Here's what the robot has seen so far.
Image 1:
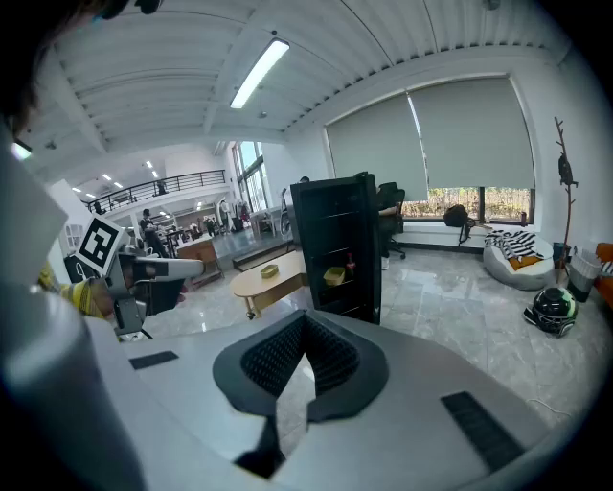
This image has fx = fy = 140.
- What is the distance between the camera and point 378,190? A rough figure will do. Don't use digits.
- one hundred eighty centimetres
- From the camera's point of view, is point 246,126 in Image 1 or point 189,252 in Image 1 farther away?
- point 246,126 in Image 1
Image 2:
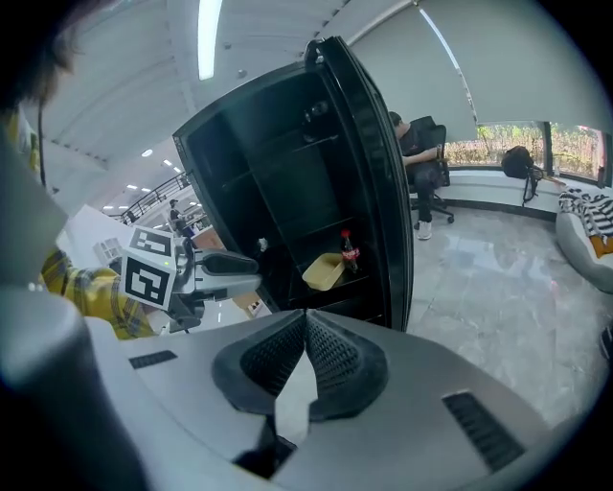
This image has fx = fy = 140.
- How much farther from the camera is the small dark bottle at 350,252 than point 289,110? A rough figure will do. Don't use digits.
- nineteen centimetres
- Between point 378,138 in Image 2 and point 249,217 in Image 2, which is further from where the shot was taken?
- point 249,217 in Image 2
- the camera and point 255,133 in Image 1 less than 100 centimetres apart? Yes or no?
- no
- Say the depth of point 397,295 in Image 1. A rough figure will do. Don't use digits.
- one hundred sixteen centimetres
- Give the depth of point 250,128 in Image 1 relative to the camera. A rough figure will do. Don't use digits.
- two hundred fifty-six centimetres
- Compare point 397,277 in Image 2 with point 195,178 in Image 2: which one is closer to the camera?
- point 195,178 in Image 2
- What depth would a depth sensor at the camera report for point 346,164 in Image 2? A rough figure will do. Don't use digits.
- twenty-nine centimetres
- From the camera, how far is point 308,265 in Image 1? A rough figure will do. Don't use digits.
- sixty-seven centimetres
